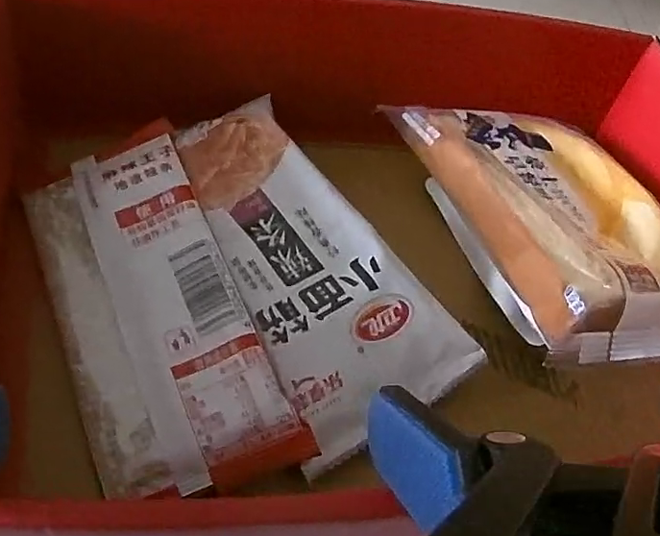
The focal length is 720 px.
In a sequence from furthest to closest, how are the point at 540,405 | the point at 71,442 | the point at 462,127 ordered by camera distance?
the point at 462,127 > the point at 540,405 > the point at 71,442

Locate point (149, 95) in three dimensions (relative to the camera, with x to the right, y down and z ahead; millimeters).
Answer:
(-68, -66, 261)

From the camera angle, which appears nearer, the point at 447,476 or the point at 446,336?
the point at 447,476

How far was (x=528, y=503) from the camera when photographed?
87 millimetres

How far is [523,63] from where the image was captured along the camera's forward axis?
291mm

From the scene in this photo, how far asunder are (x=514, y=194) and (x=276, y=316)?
0.312ft

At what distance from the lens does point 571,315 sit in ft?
0.70

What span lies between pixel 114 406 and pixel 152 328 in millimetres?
26

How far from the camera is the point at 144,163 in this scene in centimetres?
24.4

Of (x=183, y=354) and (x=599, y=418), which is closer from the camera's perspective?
(x=183, y=354)

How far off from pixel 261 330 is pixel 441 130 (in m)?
0.11

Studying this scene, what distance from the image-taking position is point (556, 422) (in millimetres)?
235

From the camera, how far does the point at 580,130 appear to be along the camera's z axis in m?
0.32

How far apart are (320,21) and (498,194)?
90 mm

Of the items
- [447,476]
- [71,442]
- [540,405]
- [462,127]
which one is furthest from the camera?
[462,127]

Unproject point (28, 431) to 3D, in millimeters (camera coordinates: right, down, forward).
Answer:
(-85, 48, 190)

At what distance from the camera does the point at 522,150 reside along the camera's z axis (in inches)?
10.78

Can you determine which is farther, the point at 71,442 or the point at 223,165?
the point at 223,165

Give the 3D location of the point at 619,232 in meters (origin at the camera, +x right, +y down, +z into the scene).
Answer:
(0.107, -0.012, 0.248)

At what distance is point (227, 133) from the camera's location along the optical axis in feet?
0.85

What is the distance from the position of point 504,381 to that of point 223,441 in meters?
0.10

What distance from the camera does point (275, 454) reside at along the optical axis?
0.19 m

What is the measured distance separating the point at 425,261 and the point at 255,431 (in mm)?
105
